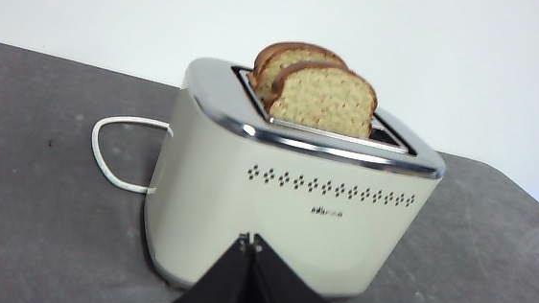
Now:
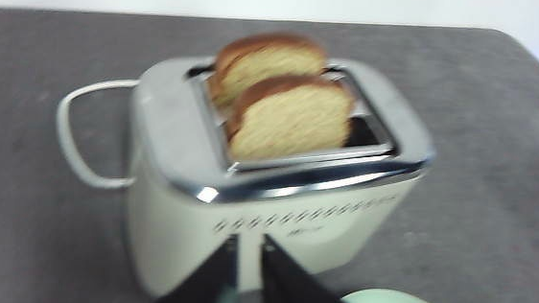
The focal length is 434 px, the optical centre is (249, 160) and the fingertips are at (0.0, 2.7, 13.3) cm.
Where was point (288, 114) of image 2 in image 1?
[319, 96]
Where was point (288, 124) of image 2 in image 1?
[318, 106]
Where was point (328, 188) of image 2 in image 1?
[354, 159]
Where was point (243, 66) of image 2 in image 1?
[280, 61]
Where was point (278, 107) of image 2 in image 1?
[312, 85]
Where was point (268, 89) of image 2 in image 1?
[304, 65]
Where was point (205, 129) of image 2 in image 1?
[247, 94]
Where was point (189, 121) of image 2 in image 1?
[234, 86]
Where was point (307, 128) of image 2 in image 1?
[334, 117]
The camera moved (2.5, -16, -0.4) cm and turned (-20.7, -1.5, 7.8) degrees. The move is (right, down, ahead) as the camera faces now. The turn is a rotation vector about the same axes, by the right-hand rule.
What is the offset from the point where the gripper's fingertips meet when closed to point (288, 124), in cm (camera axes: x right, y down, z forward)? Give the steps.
Same point in image 1: (318, 106)
Lens distortion: small
Without the rotation = (318, 106) rotated by (20.7, 1.5, -7.8) degrees = (319, -81)
Shift in y = -81 - 124 = -205 px
Pixels from centre = -81 - 160 = -241 px
Depth = (focal length · move down - pixels from centre · move ahead) / shift = (434 · (-16) - (-241) · (-0.4)) / (-205) = (-6944 - 96.4) / (-205) = -7040.4 / (-205) = 34.3 cm
Right of the camera = (x - centre x) · depth / focal length = (288 - 249) · 34.3 / 434 = 3.1 cm
Down from the camera = (y - centre y) · depth / focal length = (124 - 160) · 34.3 / 434 = -2.8 cm
Offset = (right, down, depth) - fingertips = (3.1, -2.8, 34.3) - (0.0, 2.7, 13.3) = (3.1, -5.5, 21.0) cm
Is that point where the fingertips would close? no
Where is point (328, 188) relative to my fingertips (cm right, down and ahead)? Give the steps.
Same point in image 1: (354, 159)
Lens distortion: small
Without the rotation = (354, 159) rotated by (20.7, 1.5, -7.8) degrees = (362, -22)
Shift in y = -22 - 188 = -210 px
Pixels from centre = -22 - 160 = -182 px
Depth = (focal length · move down - pixels from centre · move ahead) / shift = (434 · (-16) - (-182) · (-0.4)) / (-210) = (-6944 - 72.8) / (-210) = -7016.8 / (-210) = 33.4 cm
Right of the camera = (x - centre x) · depth / focal length = (328 - 249) · 33.4 / 434 = 6.1 cm
Down from the camera = (y - centre y) · depth / focal length = (188 - 160) · 33.4 / 434 = 2.2 cm
Offset = (right, down, depth) - fingertips = (6.1, 2.2, 33.4) - (0.0, 2.7, 13.3) = (6.1, -0.5, 20.1) cm
Is that point where the fingertips would close? no
